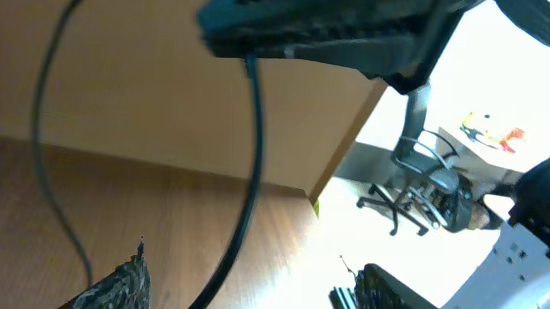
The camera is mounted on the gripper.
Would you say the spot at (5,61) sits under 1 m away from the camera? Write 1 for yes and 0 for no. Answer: 1
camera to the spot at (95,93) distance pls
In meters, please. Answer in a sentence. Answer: The camera is separated from the spot at (95,93) by 0.695 m.
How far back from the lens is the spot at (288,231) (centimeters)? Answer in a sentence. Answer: Seen from the camera, the spot at (288,231) lies at a depth of 77.1 cm.
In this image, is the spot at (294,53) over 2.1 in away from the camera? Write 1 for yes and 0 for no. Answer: 1
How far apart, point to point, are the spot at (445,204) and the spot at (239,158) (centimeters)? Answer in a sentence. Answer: A string stretched from the spot at (445,204) to the spot at (239,158) would measure 259.8 cm.
